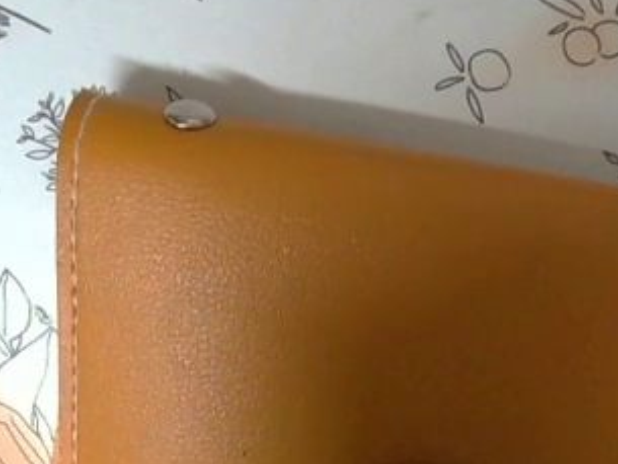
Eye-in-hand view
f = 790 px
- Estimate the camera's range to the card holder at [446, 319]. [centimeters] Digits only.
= 9.4
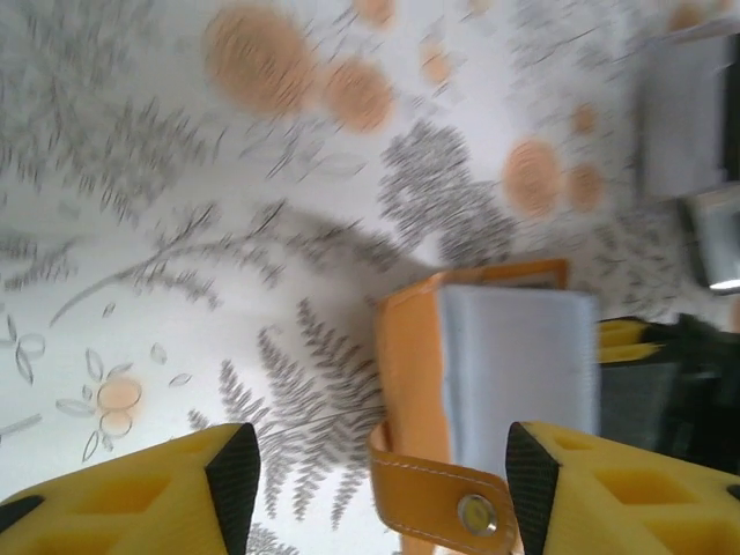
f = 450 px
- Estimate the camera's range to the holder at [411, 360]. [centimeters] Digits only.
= 18.6
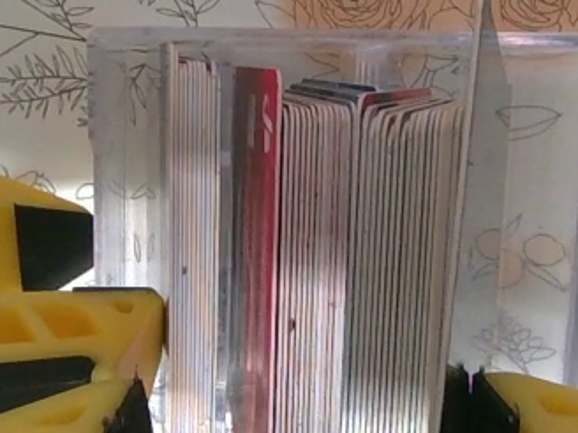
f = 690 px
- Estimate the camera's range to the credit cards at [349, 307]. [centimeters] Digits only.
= 10.0
